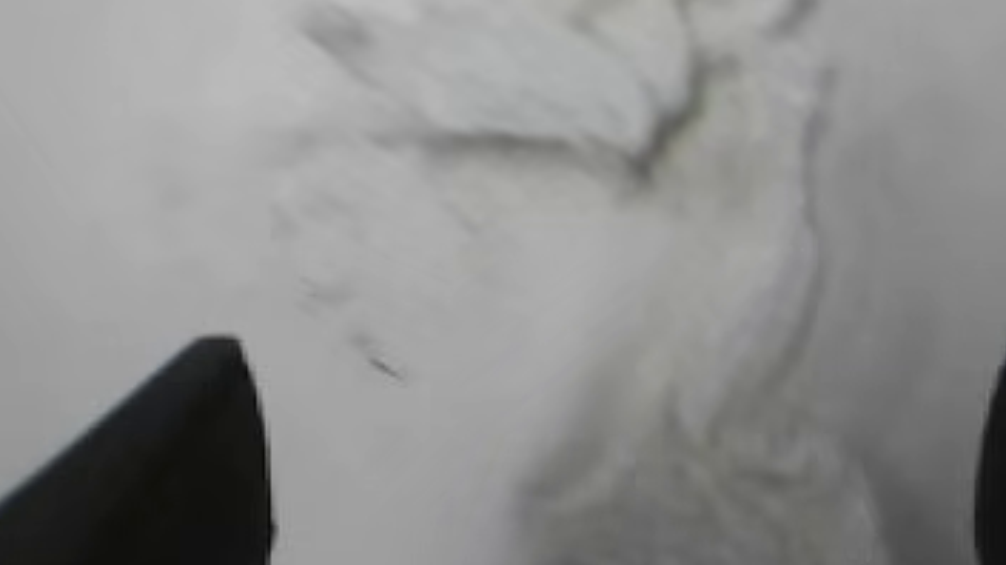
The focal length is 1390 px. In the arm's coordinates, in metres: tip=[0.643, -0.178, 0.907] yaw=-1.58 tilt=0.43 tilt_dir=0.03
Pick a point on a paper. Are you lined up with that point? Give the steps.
Paper: pixel (648, 261)
Going straight down, the gripper lands at: (628, 303)
Offset right in the image: about 0.003 m
Offset up in the image: about 0.007 m
Image right, in the arm's axes = (cos(yaw), sin(yaw)) = (cos(-1.58), sin(-1.58)) = (-0.009, -1.000)
Image up, in the arm's axes = (-sin(yaw), cos(yaw)) = (1.000, -0.009)
Move = offset right * image right + offset up * image up = 0.003 * (-0.009, -1.000) + 0.007 * (1.000, -0.009) = (0.007, -0.003) m
New position = tip + move = (0.643, -0.178) + (0.007, -0.003) = (0.650, -0.181) m
Length of the move = sqrt(0.007^2 + (-0.003)^2) = 0.008 m
Lined up (within 0.02 m)? 0.008 < 0.02, so yes
